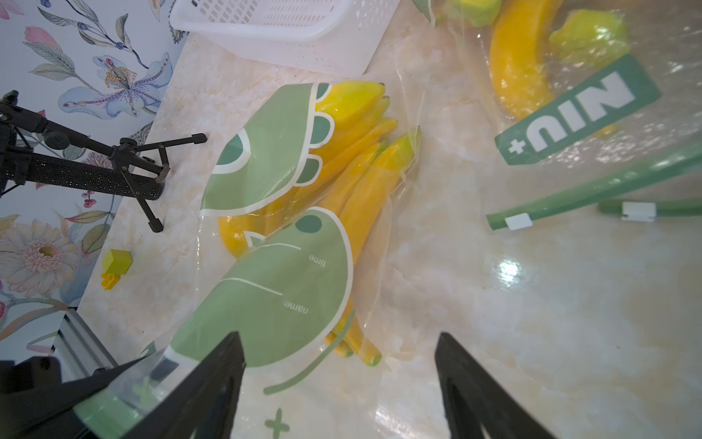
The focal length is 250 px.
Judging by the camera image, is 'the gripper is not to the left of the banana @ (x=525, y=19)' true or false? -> false
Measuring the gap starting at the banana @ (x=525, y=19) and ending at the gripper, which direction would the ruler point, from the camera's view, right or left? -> left
